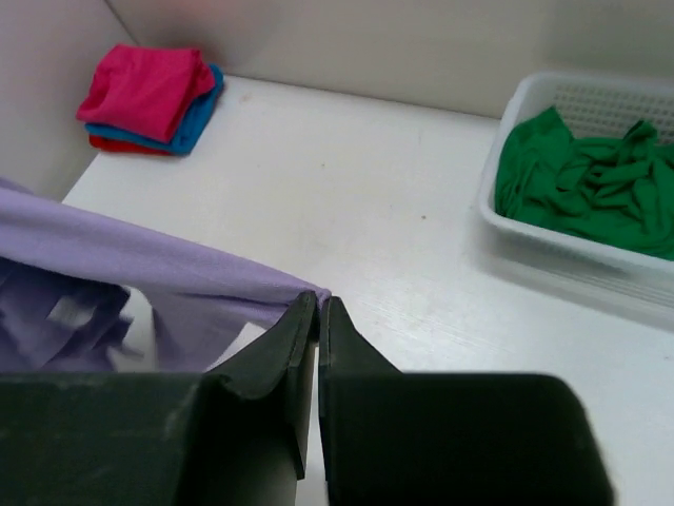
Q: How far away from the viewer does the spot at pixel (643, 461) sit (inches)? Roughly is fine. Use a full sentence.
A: The z-distance from the camera to the spot at pixel (643, 461) is 18 inches.
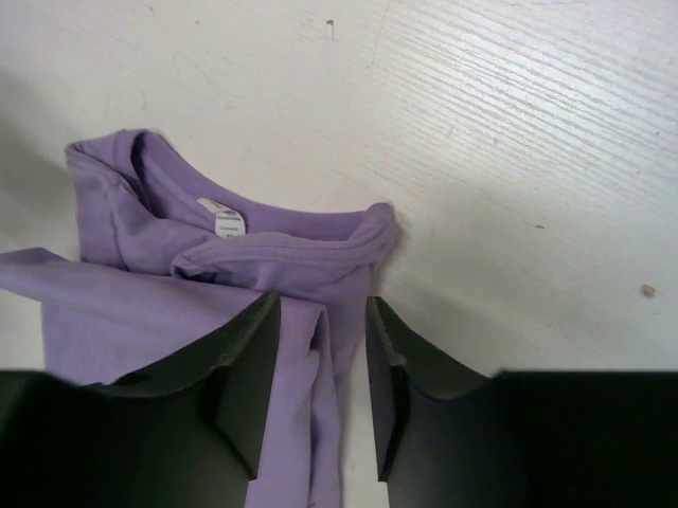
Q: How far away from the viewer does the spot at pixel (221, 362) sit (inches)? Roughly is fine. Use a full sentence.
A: The z-distance from the camera to the spot at pixel (221, 362) is 3 inches.
